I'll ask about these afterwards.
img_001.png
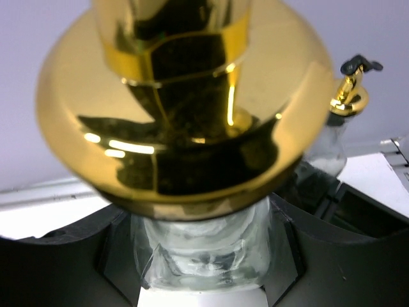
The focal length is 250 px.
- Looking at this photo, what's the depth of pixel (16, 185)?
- 456 mm
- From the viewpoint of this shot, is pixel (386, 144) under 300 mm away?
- No
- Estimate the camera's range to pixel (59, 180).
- 463 mm
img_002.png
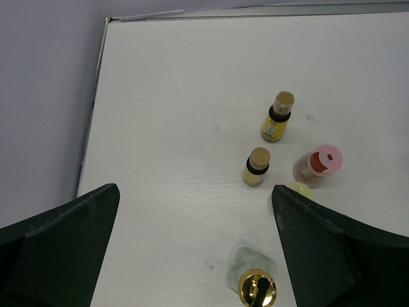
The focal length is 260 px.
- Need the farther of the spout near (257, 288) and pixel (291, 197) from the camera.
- The spout near (257, 288)
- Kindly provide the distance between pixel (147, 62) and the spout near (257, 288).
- 555 mm
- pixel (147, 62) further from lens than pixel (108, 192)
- Yes
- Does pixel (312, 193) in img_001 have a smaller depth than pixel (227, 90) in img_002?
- Yes
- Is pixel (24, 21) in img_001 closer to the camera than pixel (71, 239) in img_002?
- No
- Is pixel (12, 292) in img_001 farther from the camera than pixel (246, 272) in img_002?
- No
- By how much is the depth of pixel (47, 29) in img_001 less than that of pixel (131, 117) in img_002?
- 344 mm
